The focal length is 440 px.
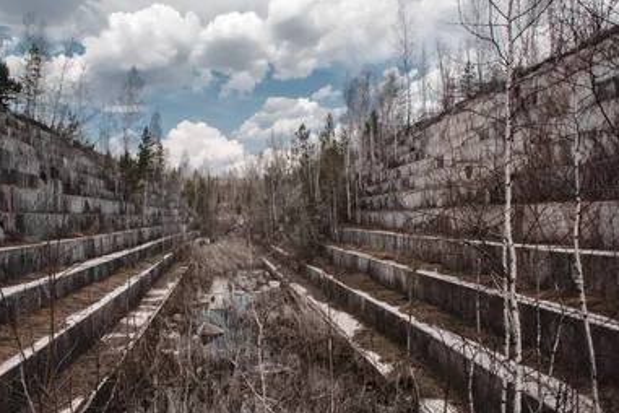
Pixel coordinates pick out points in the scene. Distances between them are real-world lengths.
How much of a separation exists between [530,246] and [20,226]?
887cm

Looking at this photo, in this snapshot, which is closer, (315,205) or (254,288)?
(254,288)

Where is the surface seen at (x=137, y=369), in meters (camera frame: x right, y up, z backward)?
(-2.40, -2.27, -5.64)

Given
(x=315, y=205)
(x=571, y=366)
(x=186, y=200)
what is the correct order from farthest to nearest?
(x=186, y=200) → (x=315, y=205) → (x=571, y=366)

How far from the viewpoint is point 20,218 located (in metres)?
7.96

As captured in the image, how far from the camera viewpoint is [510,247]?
251 cm

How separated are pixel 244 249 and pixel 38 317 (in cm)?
2090

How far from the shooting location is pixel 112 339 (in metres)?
6.58

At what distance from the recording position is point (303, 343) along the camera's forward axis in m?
7.46

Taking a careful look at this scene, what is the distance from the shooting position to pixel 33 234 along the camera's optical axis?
27.9 feet

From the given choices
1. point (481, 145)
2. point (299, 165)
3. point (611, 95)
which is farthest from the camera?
point (299, 165)

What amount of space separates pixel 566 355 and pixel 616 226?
2.19 m

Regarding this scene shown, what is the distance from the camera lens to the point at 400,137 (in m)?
24.5

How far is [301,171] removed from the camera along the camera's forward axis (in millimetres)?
31991

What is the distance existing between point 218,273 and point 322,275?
20.4 ft

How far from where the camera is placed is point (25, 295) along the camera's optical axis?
5.48 metres

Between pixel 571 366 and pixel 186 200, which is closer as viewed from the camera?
pixel 571 366

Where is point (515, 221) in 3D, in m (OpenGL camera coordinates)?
(2.79, -0.25, -6.54)

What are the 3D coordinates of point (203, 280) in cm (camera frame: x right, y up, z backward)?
(-403, -281, -1596)

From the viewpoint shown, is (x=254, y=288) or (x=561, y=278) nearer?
(x=561, y=278)

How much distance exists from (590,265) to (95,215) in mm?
13459

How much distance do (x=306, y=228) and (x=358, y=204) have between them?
3.08 meters

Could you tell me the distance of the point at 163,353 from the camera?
6.32 m
